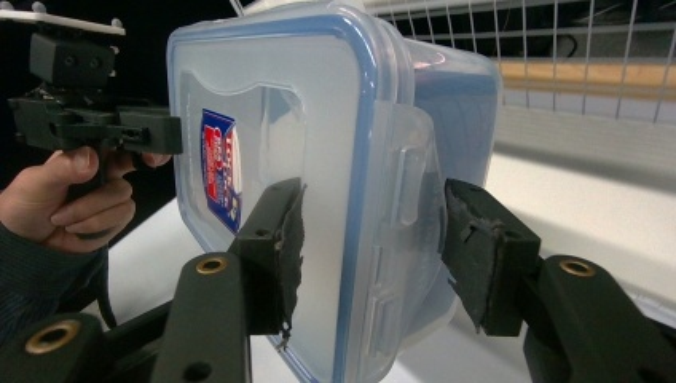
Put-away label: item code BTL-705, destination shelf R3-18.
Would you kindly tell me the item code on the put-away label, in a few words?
Item code BTL-705
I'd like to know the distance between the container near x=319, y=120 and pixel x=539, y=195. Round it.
around 25 cm
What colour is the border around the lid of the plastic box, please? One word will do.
Blue
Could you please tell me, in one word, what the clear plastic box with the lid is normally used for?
Storage
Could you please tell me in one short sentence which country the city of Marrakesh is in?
Marrakesh is in Morocco.
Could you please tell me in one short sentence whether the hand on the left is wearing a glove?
No, the hand on the left is bare.
